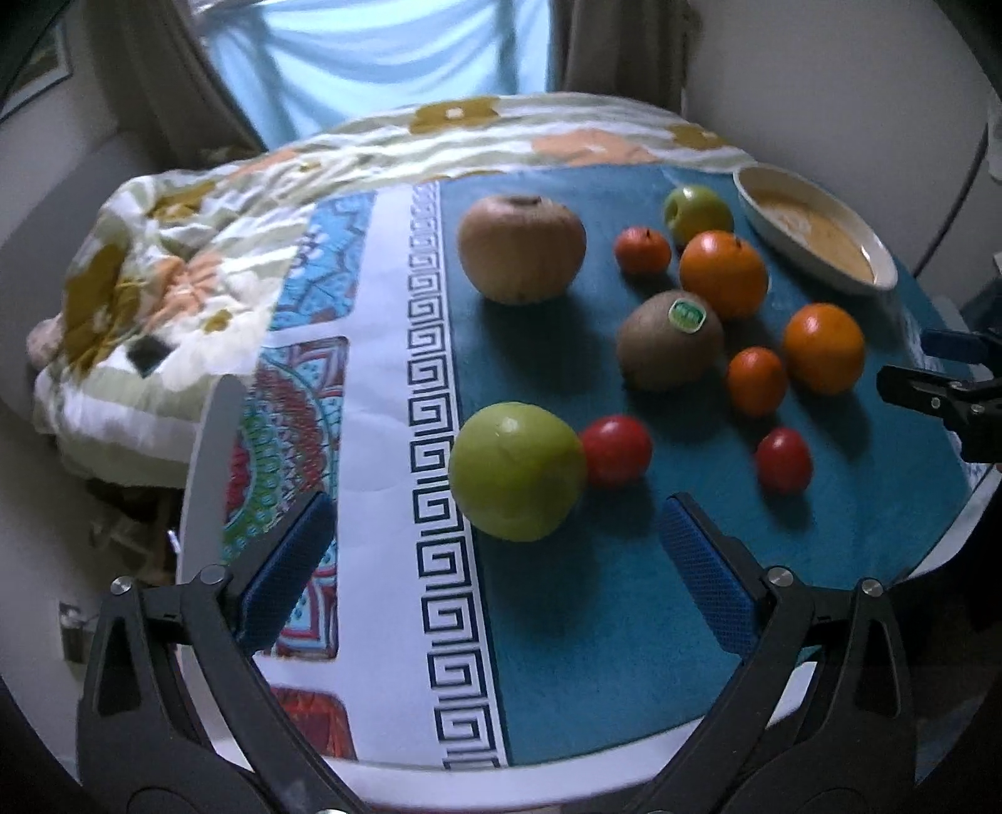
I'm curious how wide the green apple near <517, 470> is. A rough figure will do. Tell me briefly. It's about 2 inches across.
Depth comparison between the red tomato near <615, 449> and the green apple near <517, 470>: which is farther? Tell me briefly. The red tomato is more distant.
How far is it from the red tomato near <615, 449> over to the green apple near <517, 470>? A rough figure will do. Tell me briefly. It's about 2 inches.
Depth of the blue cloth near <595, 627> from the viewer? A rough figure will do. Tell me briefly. 5 inches from the camera.
